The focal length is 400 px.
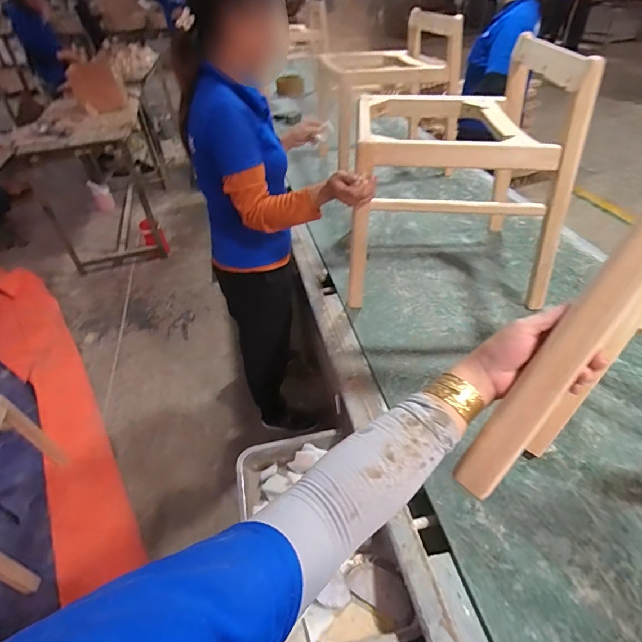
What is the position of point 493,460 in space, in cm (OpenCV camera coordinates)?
(16.6, 13.5, 38.5)

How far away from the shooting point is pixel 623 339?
0.69 m

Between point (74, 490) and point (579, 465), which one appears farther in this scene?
point (74, 490)

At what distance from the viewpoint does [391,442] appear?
369 millimetres

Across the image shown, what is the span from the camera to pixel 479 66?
7.060ft

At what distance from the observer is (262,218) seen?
999 mm

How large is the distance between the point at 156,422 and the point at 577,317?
1776mm

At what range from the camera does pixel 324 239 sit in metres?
1.52

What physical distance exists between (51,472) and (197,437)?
0.57 metres

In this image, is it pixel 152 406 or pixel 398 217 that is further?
pixel 152 406

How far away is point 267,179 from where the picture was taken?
1046 mm

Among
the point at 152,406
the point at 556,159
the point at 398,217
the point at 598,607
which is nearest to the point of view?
the point at 598,607

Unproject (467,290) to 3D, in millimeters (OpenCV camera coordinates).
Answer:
(431, -89, 1179)

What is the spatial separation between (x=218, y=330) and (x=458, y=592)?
185.3 centimetres

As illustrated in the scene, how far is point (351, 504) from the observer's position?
1.114ft

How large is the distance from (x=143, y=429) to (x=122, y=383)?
14.49 inches

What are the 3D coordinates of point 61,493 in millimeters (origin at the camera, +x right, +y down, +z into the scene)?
(-1009, 668, 1551)

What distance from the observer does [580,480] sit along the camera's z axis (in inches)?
28.27

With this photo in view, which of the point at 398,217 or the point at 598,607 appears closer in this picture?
the point at 598,607

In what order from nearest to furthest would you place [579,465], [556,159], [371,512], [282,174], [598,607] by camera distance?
1. [371,512]
2. [598,607]
3. [579,465]
4. [556,159]
5. [282,174]

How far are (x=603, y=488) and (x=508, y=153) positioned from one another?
26.74 inches

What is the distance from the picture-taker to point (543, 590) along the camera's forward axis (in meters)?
0.59

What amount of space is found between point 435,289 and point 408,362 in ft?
1.09
